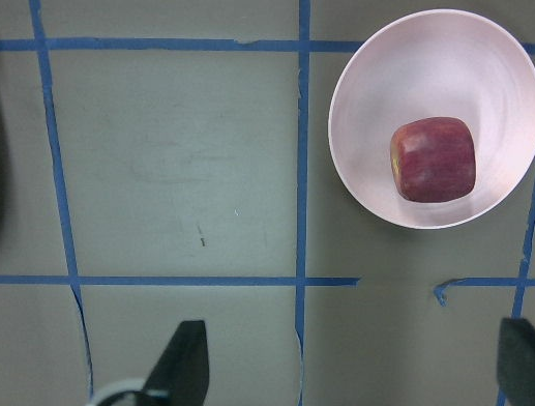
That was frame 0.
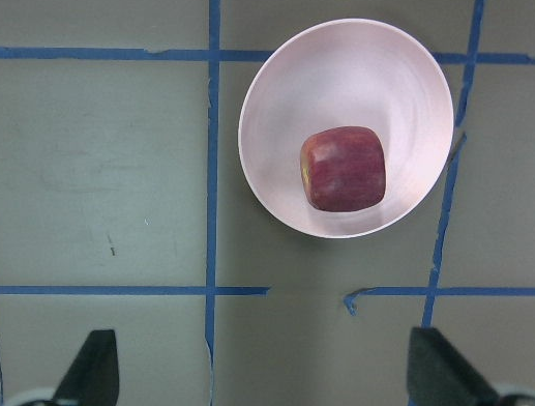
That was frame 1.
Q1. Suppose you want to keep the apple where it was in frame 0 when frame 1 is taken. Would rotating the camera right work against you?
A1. yes

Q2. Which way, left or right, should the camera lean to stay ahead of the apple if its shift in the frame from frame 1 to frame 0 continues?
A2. right

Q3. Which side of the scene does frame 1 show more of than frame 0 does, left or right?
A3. right

